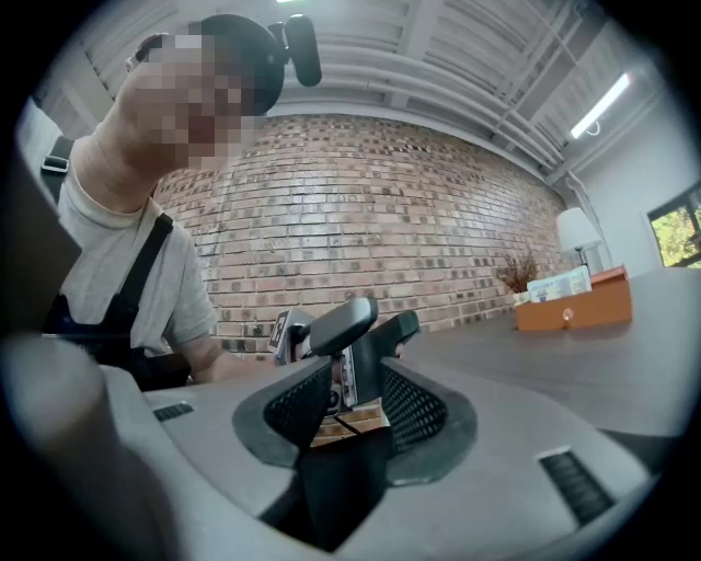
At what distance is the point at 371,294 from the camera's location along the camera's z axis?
0.636 m

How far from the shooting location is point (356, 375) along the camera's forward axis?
160mm

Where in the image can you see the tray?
[574, 307]
